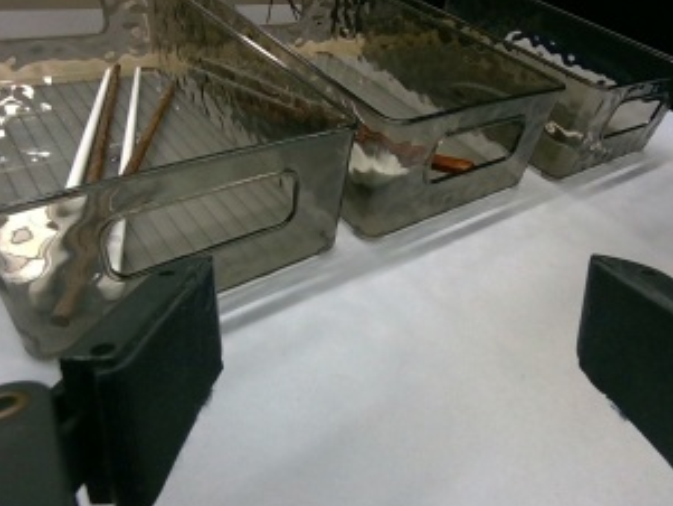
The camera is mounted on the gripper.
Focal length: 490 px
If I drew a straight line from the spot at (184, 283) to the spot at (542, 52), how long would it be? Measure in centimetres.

roughly 51.7 centimetres

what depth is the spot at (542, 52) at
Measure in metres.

roughly 0.492 metres

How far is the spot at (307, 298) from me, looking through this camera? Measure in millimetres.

roughly 240 millimetres

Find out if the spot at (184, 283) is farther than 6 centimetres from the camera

yep

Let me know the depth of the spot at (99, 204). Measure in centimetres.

roughly 16.6 centimetres

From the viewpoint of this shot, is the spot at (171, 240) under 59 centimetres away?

yep

